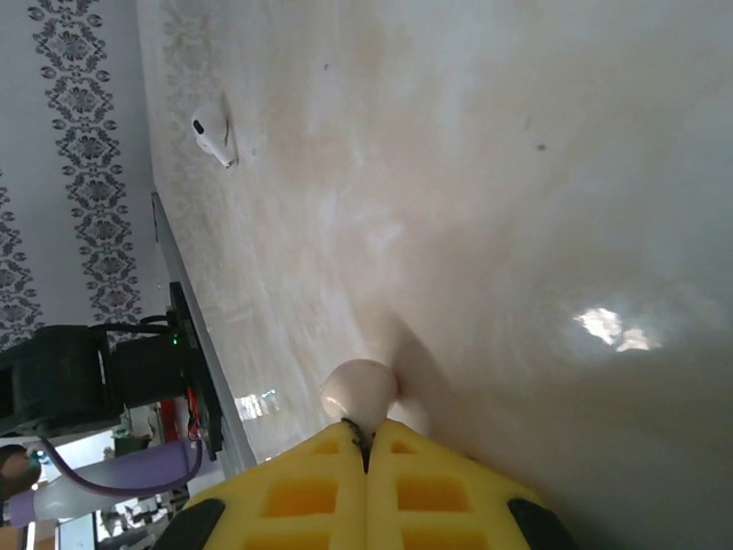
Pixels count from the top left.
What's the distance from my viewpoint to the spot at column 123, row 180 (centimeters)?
62.2 cm
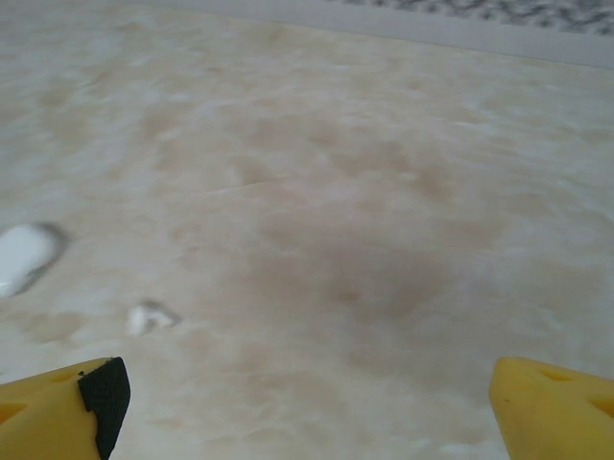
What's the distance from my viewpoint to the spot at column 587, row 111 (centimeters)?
38.4 cm
